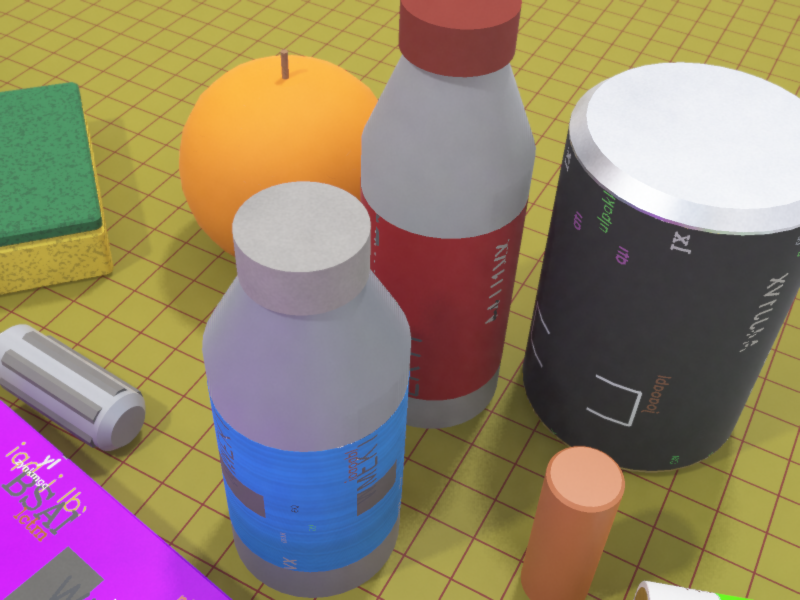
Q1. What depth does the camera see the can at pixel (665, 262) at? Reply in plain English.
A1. About 9.7 inches.

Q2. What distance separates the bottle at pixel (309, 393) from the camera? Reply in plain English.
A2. 8.5 inches or so.

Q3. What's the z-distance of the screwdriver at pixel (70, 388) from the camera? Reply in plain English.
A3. 11.9 inches.

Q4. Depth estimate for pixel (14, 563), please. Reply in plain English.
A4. Somewhere near 10.0 inches.

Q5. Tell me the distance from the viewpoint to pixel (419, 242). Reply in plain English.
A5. The camera is 10.4 inches from pixel (419, 242).

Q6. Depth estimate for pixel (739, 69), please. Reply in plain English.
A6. 19.1 inches, roughly.

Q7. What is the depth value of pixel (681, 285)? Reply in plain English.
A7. Depth: 9.8 inches.

